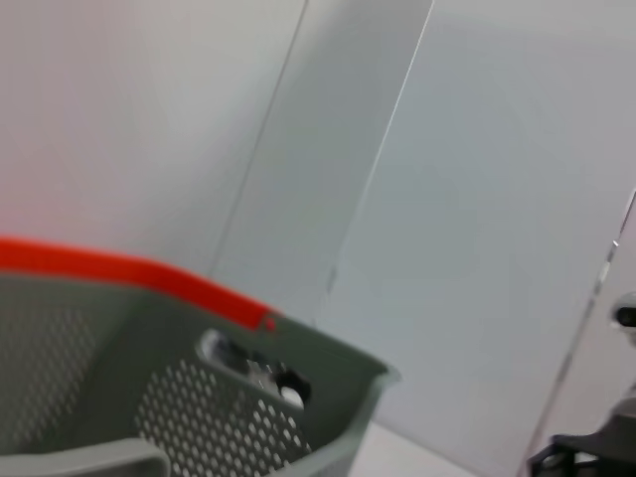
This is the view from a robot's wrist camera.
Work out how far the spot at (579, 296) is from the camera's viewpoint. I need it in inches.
33.9 in
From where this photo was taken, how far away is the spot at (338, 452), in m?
0.338 m
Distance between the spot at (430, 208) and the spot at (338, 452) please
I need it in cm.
65.8 cm
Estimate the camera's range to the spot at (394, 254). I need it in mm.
970 mm
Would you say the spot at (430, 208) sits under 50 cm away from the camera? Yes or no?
no
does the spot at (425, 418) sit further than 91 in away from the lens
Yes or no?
no
